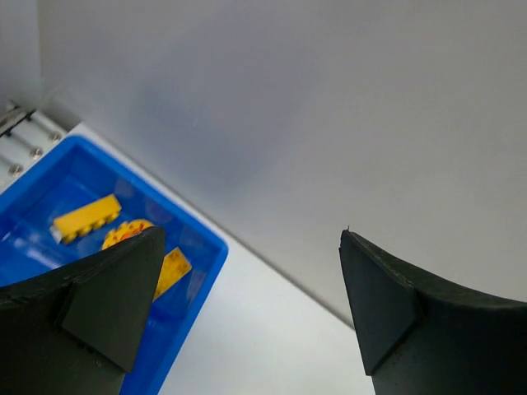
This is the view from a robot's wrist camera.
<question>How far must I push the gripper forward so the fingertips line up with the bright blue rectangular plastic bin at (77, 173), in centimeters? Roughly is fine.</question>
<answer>16 cm along the approach axis.</answer>
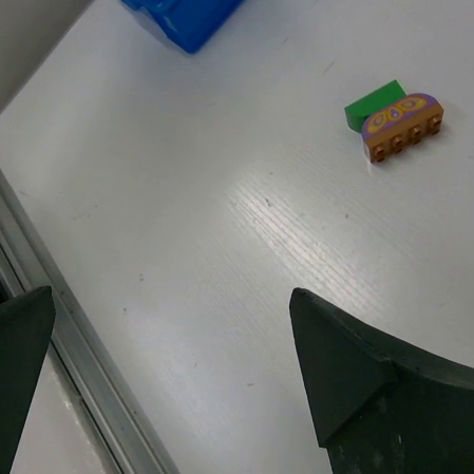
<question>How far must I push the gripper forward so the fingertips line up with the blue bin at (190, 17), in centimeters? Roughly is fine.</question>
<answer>41 cm along the approach axis.</answer>
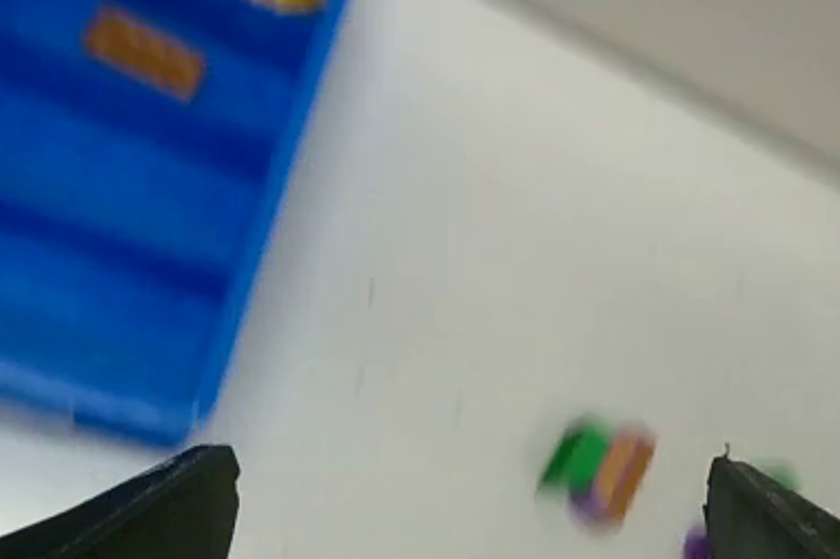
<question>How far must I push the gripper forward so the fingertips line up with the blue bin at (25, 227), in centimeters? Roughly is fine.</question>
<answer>26 cm along the approach axis.</answer>
